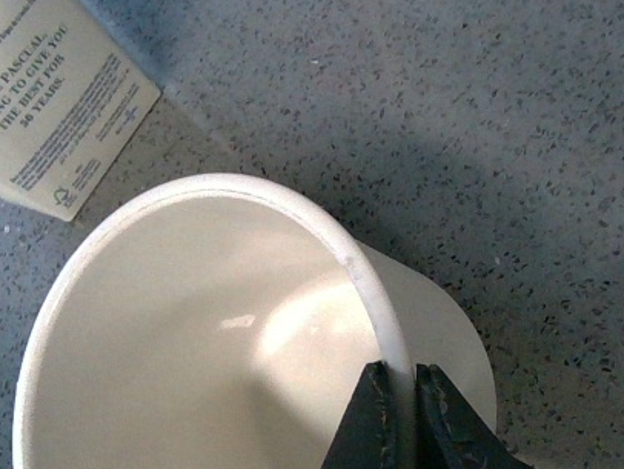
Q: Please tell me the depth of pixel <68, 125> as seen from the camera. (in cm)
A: 23.4
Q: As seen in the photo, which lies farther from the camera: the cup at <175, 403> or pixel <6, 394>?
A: pixel <6, 394>
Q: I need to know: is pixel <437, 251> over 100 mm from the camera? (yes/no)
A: Yes.
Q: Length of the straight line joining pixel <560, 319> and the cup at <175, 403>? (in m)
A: 0.125
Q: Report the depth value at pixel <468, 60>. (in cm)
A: 24.5
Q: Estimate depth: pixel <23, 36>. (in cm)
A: 20.1
